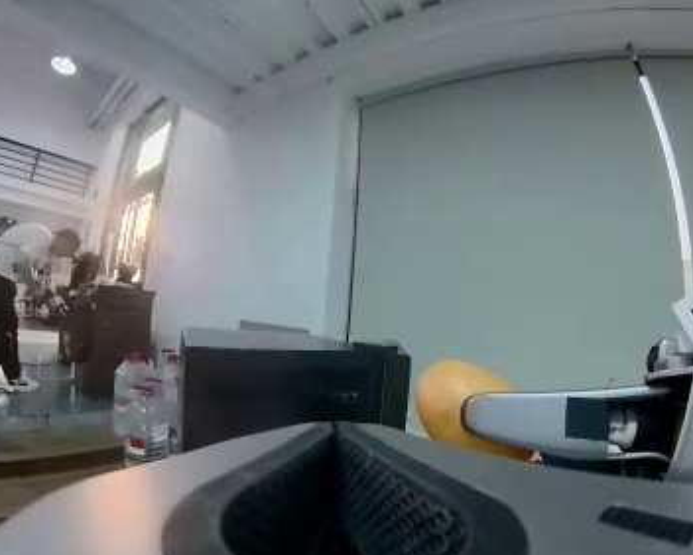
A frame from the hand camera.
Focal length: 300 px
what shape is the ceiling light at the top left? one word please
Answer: round
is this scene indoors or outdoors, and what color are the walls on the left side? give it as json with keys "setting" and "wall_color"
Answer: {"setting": "indoors", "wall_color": "white"}
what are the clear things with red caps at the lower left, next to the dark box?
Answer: they're large clear plastic bottles.
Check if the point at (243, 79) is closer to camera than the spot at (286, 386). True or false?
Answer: false
